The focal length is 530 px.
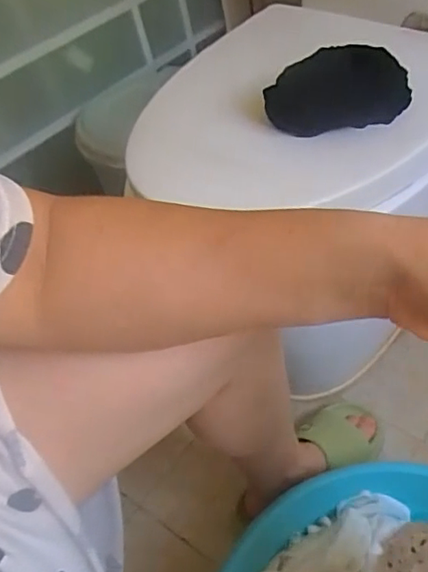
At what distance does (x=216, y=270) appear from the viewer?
0.263 metres

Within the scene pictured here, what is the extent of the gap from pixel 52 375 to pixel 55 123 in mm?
700

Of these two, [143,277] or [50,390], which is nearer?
[143,277]

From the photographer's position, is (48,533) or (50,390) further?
(48,533)

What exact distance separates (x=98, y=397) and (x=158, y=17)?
955 mm

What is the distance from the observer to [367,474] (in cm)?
59.4

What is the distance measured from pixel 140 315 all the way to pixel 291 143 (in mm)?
352

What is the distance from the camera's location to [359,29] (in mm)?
746

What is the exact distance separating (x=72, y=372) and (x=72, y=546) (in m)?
0.159

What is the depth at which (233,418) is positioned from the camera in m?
0.453

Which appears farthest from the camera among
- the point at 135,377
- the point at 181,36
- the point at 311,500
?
the point at 181,36

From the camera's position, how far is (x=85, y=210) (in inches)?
12.09

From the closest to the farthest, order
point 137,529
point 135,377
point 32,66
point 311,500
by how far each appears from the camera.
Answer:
point 135,377 < point 311,500 < point 137,529 < point 32,66

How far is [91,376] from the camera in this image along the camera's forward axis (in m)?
0.350

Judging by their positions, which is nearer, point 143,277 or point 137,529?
point 143,277

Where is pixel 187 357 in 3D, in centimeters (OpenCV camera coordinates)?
(-1.5, 4.6, 34.9)

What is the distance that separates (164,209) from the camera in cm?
30.0

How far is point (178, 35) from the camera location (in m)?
1.114

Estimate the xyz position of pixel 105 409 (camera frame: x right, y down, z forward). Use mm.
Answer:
(-67, 79, 353)

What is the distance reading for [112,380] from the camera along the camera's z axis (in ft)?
1.146

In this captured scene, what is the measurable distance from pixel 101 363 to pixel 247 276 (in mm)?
134

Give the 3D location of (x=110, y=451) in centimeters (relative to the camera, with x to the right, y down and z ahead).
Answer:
(-7.0, 11.7, 38.9)

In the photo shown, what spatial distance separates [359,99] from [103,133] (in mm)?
520
